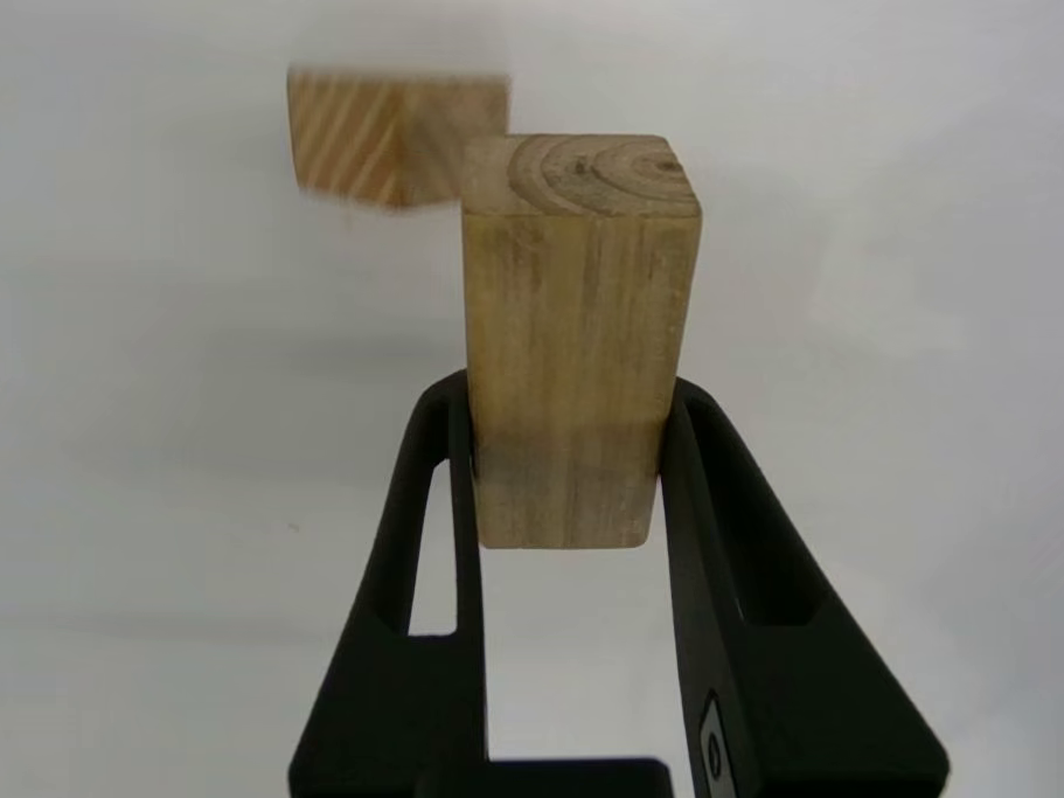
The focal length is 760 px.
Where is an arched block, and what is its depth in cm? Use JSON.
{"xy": [578, 340], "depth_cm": 10.4}
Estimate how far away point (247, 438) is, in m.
0.201
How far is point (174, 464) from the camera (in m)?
0.203
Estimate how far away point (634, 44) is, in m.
0.166
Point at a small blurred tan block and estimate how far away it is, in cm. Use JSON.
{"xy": [376, 134], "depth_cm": 15.3}
